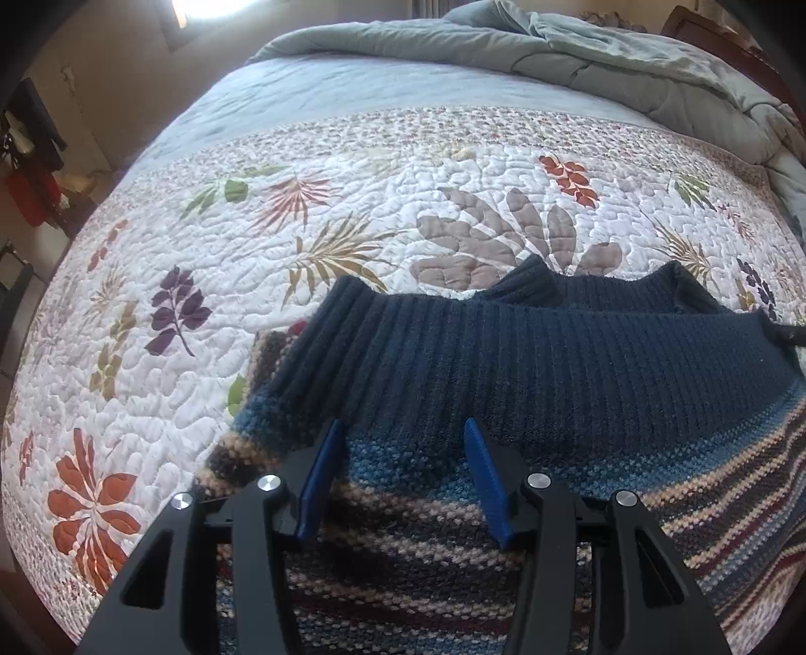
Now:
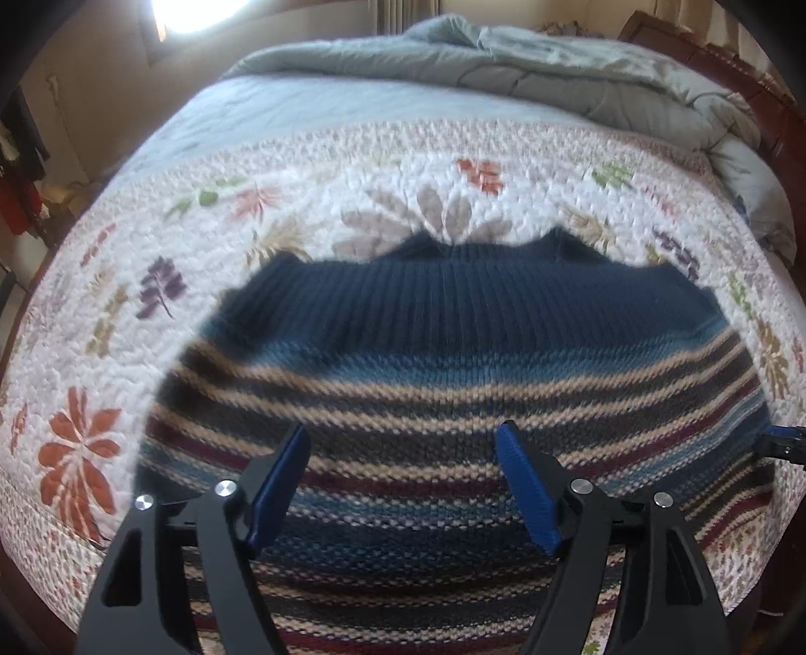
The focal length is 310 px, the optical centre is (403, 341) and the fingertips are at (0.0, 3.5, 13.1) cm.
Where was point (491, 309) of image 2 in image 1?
[620, 382]
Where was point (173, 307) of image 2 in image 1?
[192, 340]
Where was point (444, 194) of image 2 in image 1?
[537, 202]
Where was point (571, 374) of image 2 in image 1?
[704, 468]
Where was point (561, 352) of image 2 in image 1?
[699, 442]
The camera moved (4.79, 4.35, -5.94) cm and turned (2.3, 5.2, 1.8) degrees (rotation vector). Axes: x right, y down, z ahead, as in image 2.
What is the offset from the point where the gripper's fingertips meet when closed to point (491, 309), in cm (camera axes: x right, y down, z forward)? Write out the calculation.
Same point in image 1: (620, 382)
Lens distortion: too large to triangulate
Estimated depth ≈ 18.2 cm
Right of the camera ≈ 5.4 cm
Down from the camera ≈ -1.9 cm
Offset = (right, down, depth) - fingertips = (5.4, -1.9, 18.2) - (0.0, 3.5, 13.1) = (5.4, -5.4, 5.1) cm
Between the fingers? no
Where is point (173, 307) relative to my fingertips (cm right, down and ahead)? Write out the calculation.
Same point in image 1: (192, 340)
Lens distortion: too large to triangulate
Estimated depth ≈ 23.0 cm
Right of the camera ≈ -21.5 cm
Down from the camera ≈ -3.1 cm
Offset = (right, down, depth) - fingertips = (-21.5, -3.1, 23.0) - (0.0, 3.5, 13.1) = (-21.5, -6.6, 9.9) cm
Between the fingers? no
